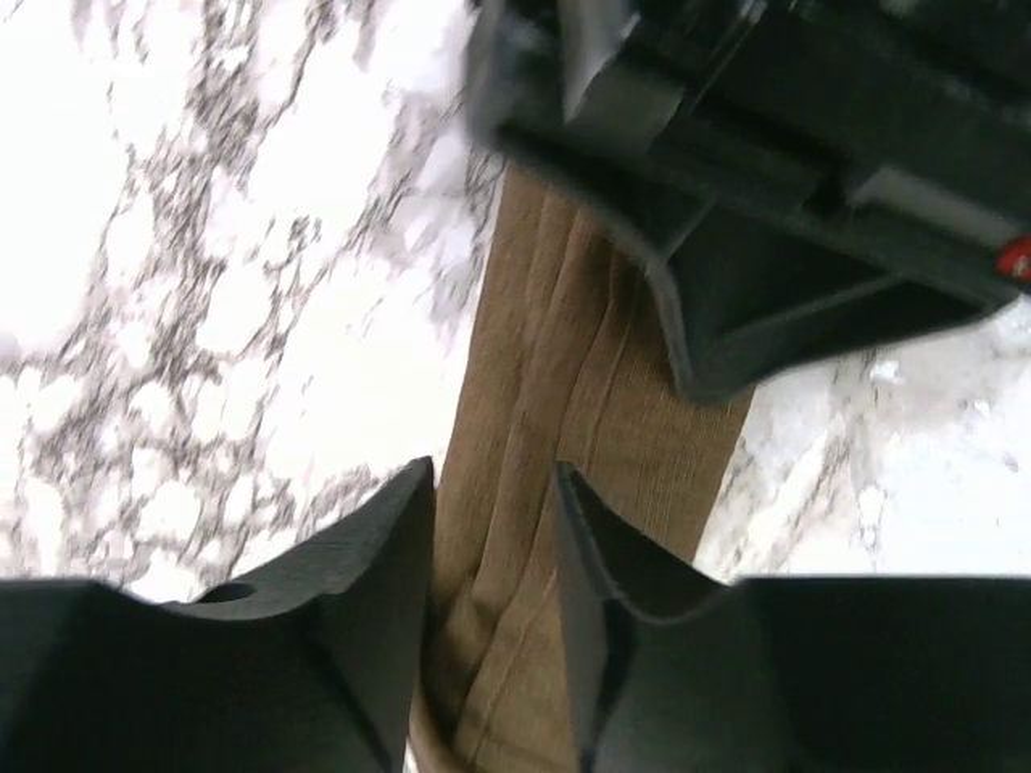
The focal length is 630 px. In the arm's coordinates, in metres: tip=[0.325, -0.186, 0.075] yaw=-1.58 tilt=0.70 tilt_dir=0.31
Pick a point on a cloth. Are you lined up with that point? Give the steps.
Cloth: pixel (567, 379)
Where the gripper would land if lowered vertically: (533, 428)
Error right in the picture ≈ 0.011 m
Error up in the picture ≈ 0.015 m
Picture right, in the arm's axes = (cos(yaw), sin(yaw)) = (cos(-1.58), sin(-1.58)) = (-0.009, -1.000)
Picture up, in the arm's axes = (-sin(yaw), cos(yaw)) = (1.000, -0.009)
Move = error right · picture right + error up · picture up = 0.011 · (-0.009, -1.000) + 0.015 · (1.000, -0.009) = (0.015, -0.011) m
Goal = tip + move = (0.325, -0.186) + (0.015, -0.011) = (0.340, -0.197) m
Distance to move = √(0.015² + (-0.011)²) = 0.019 m
Lined up (within 0.02 m)? 0.019 < 0.02, so yes
